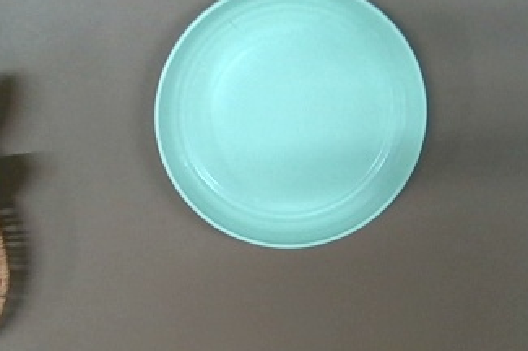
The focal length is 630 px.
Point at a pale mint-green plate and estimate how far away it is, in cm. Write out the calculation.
Position in the image: (291, 111)
Edge pixels: (194, 209), (385, 18)
Size in pixels = sqrt((385 - 194)^2 + (209 - 18)^2) = 270 px
Actual size: about 19.9 cm
Depth = focal length * actual size / size in pixels = 630 * 19.9 / 270 = 46.4 cm
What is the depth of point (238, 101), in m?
0.48
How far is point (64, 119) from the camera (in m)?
0.49
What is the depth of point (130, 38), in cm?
46.8
